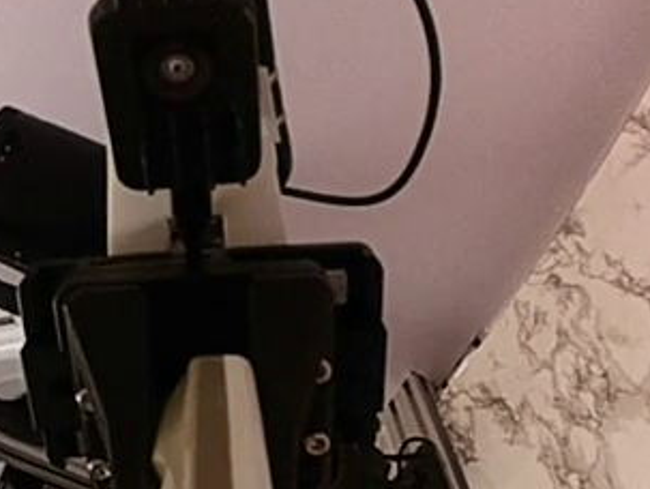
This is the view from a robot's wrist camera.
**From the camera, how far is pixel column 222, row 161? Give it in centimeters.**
Seen from the camera, pixel column 222, row 161 lies at a depth of 17.3 centimeters.

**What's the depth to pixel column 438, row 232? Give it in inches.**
In camera coordinates, pixel column 438, row 232 has a depth of 29.6 inches.

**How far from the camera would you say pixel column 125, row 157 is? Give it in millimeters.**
Along the camera's viewing axis, pixel column 125, row 157 is 169 millimeters out.

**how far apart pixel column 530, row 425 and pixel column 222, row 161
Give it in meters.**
The direct distance between pixel column 530, row 425 and pixel column 222, row 161 works out to 0.499 meters.

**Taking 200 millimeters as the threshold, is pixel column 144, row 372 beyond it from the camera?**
no

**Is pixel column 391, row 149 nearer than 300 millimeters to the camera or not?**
no

